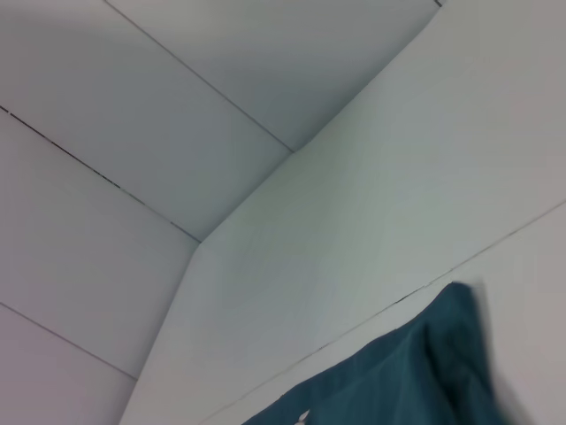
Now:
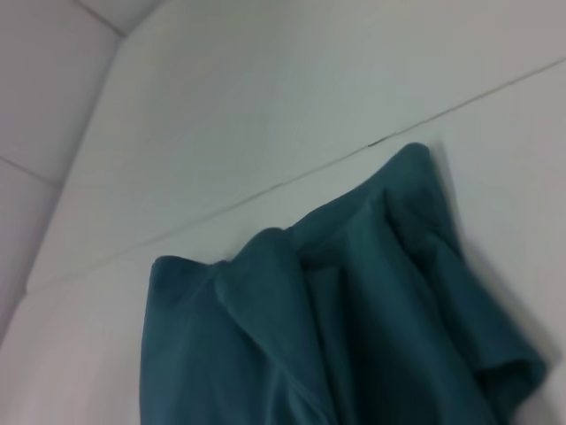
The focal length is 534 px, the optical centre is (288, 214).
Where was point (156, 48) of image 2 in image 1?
[227, 248]
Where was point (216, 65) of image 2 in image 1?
[274, 254]
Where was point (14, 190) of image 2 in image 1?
[95, 382]
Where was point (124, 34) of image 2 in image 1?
[199, 241]
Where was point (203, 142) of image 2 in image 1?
[261, 320]
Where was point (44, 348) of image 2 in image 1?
out of view
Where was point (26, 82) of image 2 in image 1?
[116, 285]
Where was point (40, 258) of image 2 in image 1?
out of view
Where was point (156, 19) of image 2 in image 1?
[228, 226]
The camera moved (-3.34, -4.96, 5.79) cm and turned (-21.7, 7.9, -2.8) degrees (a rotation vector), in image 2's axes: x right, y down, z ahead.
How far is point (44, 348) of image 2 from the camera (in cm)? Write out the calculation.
Match in image 1: out of view, so can't triangulate
Estimated depth: about 69.2 cm
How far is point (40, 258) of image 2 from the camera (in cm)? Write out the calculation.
Match in image 1: out of view, so can't triangulate
Estimated depth: about 86.9 cm
